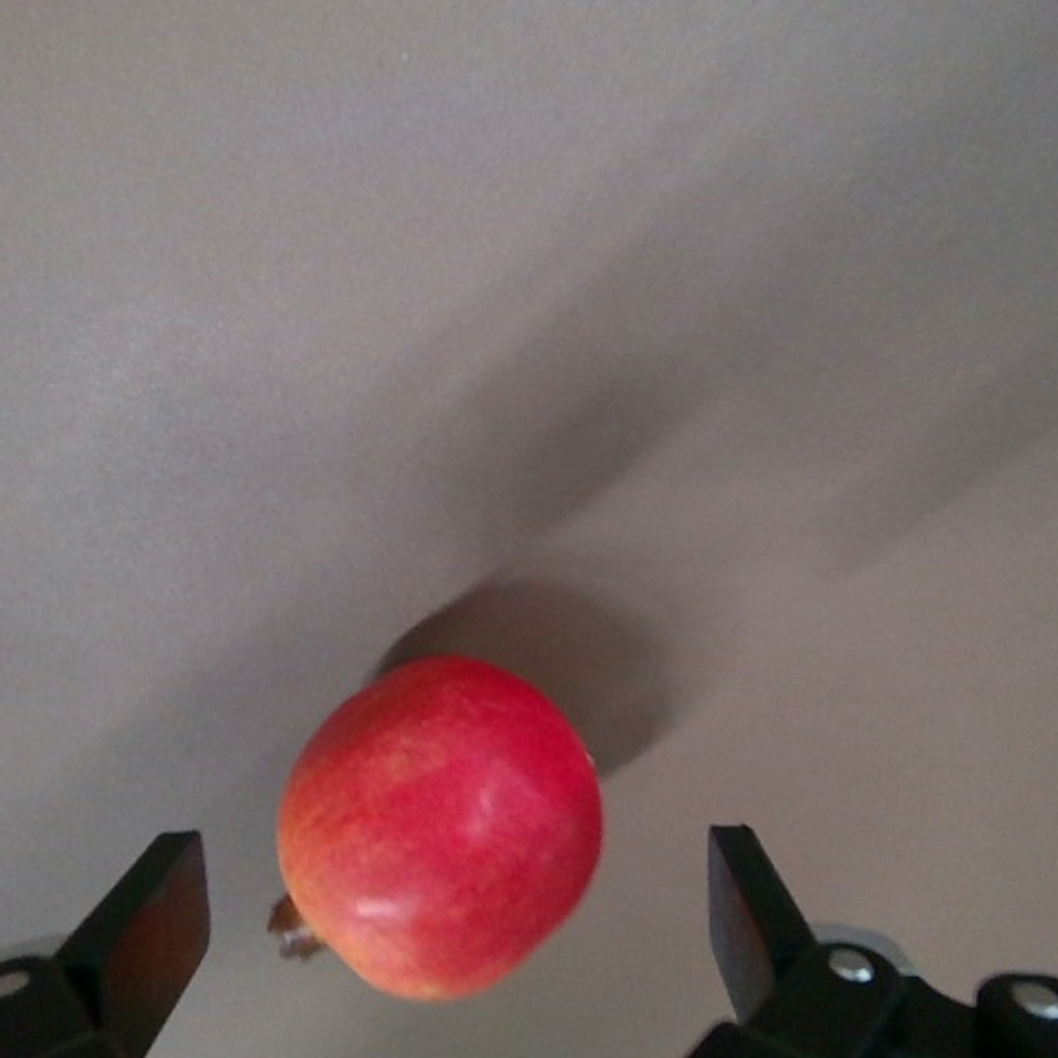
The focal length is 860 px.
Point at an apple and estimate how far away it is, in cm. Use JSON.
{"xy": [439, 825], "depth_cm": 17.8}
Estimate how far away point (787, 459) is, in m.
0.214
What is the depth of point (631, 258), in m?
0.197
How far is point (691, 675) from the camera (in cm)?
23.8
